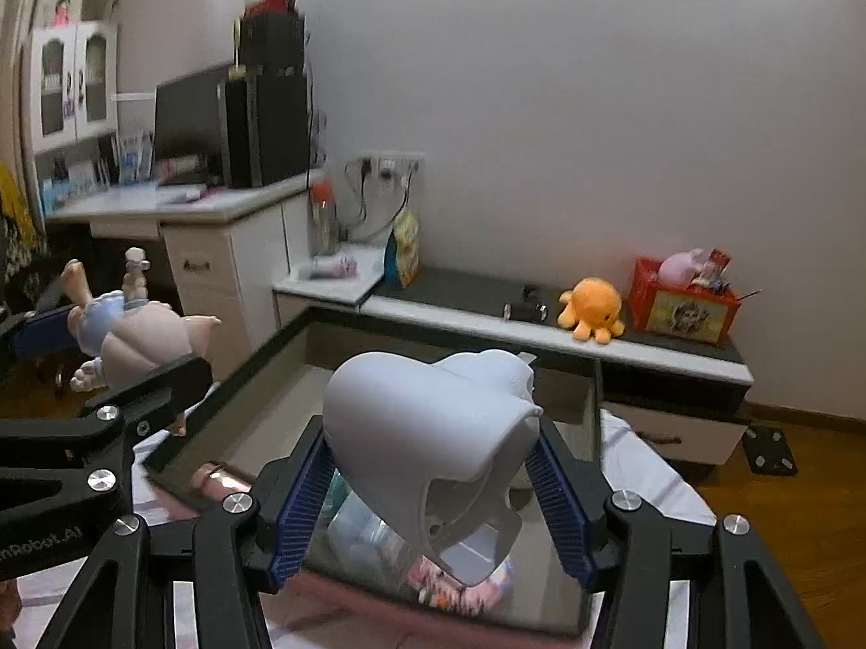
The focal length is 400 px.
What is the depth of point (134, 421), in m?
0.09
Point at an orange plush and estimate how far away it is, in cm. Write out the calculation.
Position in the image: (594, 304)
Edges: (589, 337), (595, 277)
Size in pixels = sqrt((595 - 589)^2 + (337 - 277)^2) = 60 px
Physical size ≈ 15.9 cm
Depth = focal length * physical size / size in pixels = 400 * 15.9 / 60 = 106.0 cm
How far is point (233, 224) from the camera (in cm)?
95.9
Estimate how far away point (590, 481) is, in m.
0.08
